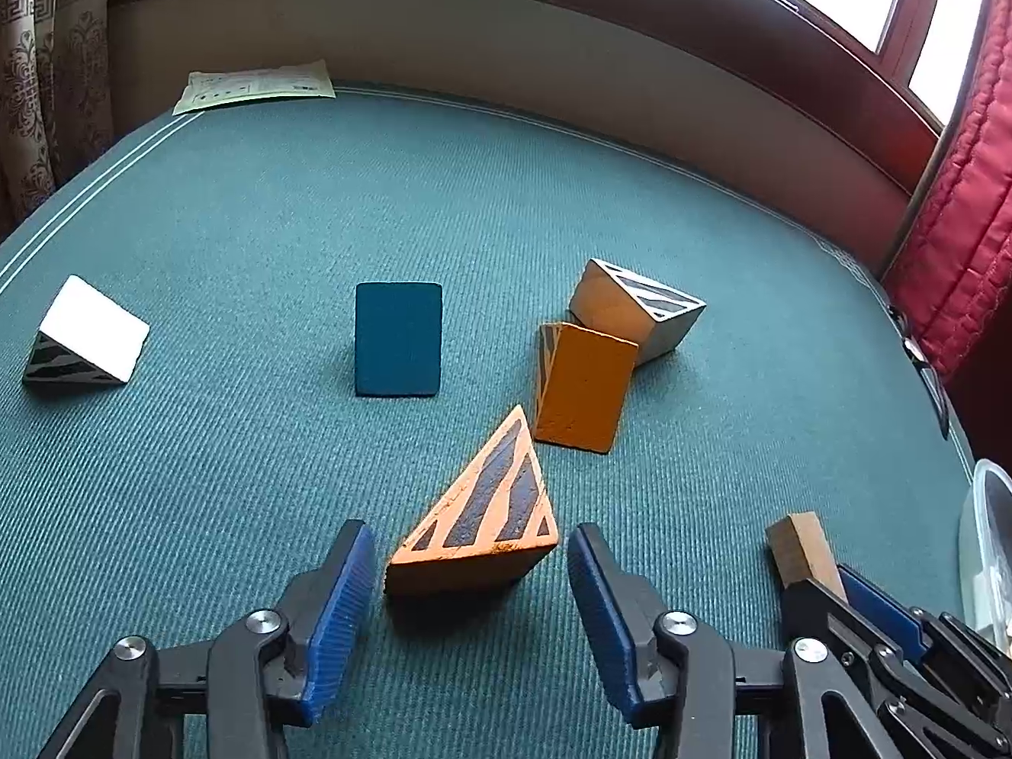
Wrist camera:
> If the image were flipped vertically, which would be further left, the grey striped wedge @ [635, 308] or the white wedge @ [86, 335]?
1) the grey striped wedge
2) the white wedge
2)
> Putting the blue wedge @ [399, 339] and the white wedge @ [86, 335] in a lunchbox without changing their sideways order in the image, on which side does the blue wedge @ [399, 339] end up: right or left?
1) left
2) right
2)
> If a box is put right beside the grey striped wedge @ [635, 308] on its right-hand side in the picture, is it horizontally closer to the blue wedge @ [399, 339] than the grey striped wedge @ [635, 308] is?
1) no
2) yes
1)
